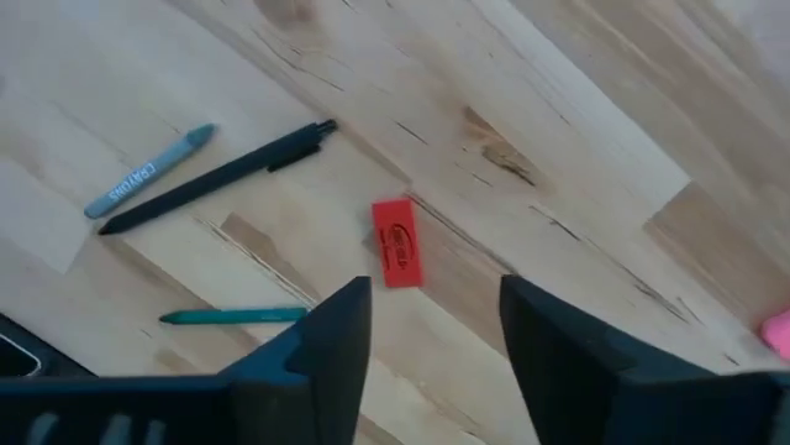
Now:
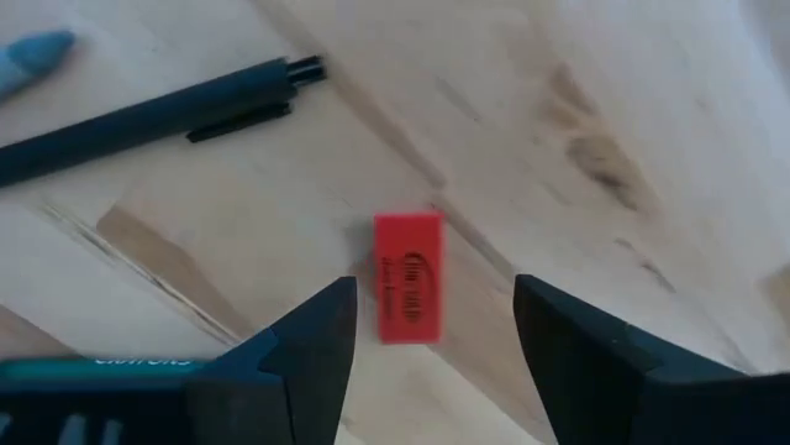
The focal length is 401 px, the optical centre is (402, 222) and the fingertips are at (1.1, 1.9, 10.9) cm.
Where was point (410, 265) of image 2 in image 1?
[396, 231]
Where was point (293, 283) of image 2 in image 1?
[331, 253]
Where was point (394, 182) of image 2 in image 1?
[381, 183]
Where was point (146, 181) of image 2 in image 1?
[248, 196]
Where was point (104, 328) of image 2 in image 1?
[225, 289]
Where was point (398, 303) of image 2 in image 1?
[393, 257]
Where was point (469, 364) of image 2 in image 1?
[447, 300]
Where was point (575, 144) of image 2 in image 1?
[486, 148]
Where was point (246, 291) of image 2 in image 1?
[305, 261]
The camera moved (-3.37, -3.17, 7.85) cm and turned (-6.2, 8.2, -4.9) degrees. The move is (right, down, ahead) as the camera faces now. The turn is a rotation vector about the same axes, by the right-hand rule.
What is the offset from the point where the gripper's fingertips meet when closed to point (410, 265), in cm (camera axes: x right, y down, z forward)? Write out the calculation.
Match in image 1: (396, 231)
Lens distortion: small
Corrected for the turn = (396, 231) rotated by (6.2, -8.2, 4.9) degrees = (339, 184)
Shift in y = 184 - 265 = -81 px
Pixels from centre = 184 - 222 = -38 px
Depth = (focal length * move down - pixels from centre * move ahead) / shift = (401 * (-3.17) - (-38) * 7.85) / (-81) = (-1271.17 - (-298.3)) / (-81) = -972.87 / (-81) = 12.0 cm
Right of the camera = (x - centre x) * depth / focal length = (410 - 402) * 12.0 / 401 = 0.2 cm
Down from the camera = (y - centre y) * depth / focal length = (265 - 222) * 12.0 / 401 = 1.3 cm
Offset = (right, down, depth) - fingertips = (0.2, 1.3, 12.0) - (1.1, 1.9, 10.9) = (-0.9, -0.6, 1.1) cm
If I closed now, would that point be between the fingertips? maybe
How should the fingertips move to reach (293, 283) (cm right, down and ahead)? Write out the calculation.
Match in image 1: (331, 253)
Lens distortion: small
Corrected for the turn = (331, 253) rotated by (6.2, -8.2, 4.9) degrees = (269, 201)
Shift in y = 201 - 283 = -82 px
Pixels from centre = 201 - 222 = -21 px
Depth = (focal length * move down - pixels from centre * move ahead) / shift = (401 * (-3.17) - (-21) * 7.85) / (-82) = (-1271.17 - (-164.85)) / (-82) = -1106.32 / (-82) = 13.5 cm
Right of the camera = (x - centre x) * depth / focal length = (293 - 402) * 13.5 / 401 = -3.7 cm
Down from the camera = (y - centre y) * depth / focal length = (283 - 222) * 13.5 / 401 = 2.1 cm
Offset = (right, down, depth) - fingertips = (-3.7, 2.1, 13.5) - (1.1, 1.9, 10.9) = (-4.8, 0.2, 2.6) cm
If I closed now, would that point be between the fingertips? no
